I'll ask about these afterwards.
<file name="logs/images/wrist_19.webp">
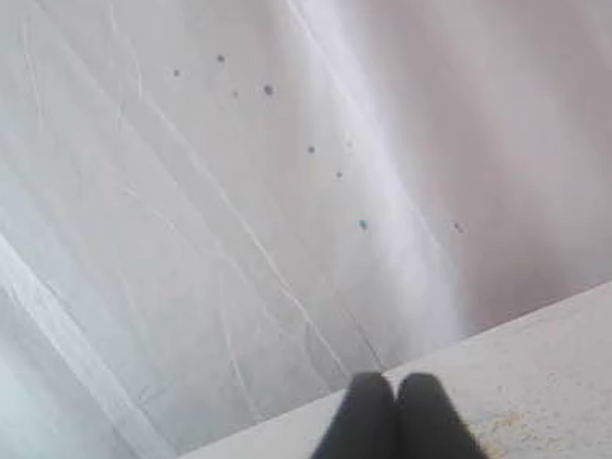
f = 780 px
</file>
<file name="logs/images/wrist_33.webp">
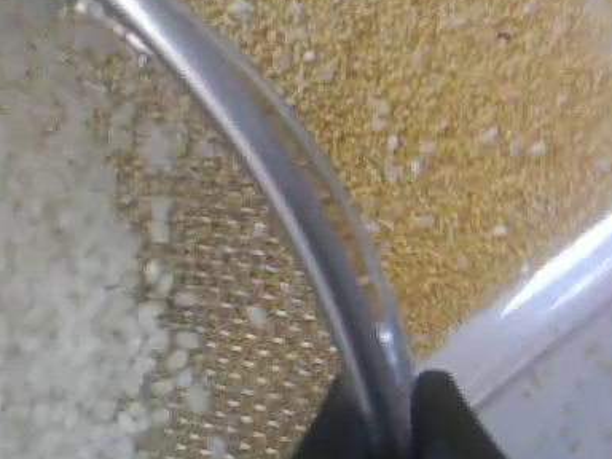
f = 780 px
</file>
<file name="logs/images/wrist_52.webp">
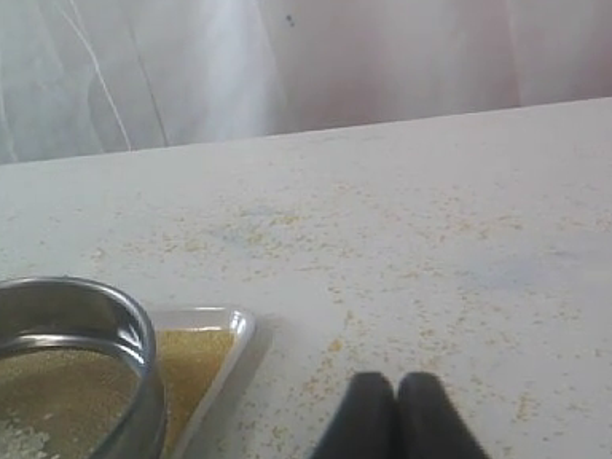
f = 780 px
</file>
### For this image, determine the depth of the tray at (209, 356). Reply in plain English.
Maybe 46.8 cm.

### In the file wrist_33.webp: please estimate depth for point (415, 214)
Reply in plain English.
Roughly 18.7 cm.

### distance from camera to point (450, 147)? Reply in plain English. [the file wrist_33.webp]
Its depth is about 18.3 cm.

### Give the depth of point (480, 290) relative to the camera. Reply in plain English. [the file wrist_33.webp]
18.8 cm.

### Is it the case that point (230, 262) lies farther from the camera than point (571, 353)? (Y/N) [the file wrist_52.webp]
Y.

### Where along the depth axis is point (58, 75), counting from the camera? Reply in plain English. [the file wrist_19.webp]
That's 91.0 cm.

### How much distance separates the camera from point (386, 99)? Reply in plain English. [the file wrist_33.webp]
Maybe 18.3 cm.

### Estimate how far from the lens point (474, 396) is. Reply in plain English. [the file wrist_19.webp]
Point (474, 396) sits about 67.5 cm away.

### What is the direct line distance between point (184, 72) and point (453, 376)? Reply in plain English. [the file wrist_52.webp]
It comes to 53.9 cm.

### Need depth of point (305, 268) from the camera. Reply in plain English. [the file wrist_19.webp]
About 90.0 cm from the camera.

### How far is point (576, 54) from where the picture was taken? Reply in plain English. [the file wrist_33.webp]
About 17.7 cm from the camera.

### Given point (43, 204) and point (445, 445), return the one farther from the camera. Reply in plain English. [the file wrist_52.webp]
Point (43, 204) is further away.

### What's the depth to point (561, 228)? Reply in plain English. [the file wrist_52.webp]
The depth is 50.8 cm.

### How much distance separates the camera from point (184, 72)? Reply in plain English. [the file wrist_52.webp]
Maybe 84.2 cm.

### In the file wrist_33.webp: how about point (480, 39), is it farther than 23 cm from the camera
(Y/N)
N.

